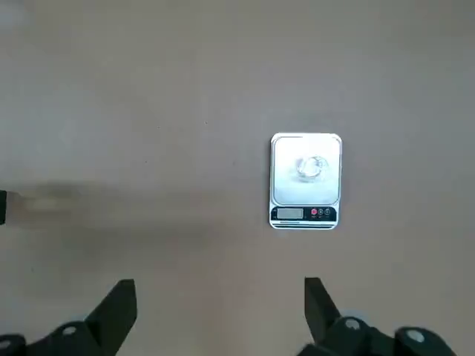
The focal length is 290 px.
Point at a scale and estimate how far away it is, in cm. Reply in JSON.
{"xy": [306, 159], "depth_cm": 58.5}
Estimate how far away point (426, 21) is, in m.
0.586
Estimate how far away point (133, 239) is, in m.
0.638
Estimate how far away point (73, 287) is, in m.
0.649
